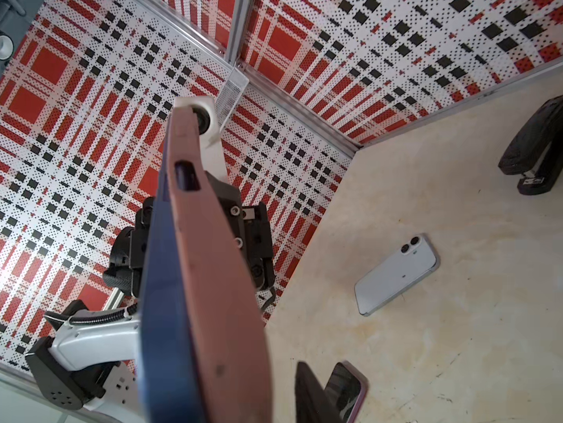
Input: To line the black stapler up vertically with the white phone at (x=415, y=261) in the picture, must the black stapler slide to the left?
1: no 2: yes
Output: 2
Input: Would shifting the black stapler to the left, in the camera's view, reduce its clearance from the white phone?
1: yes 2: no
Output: 1
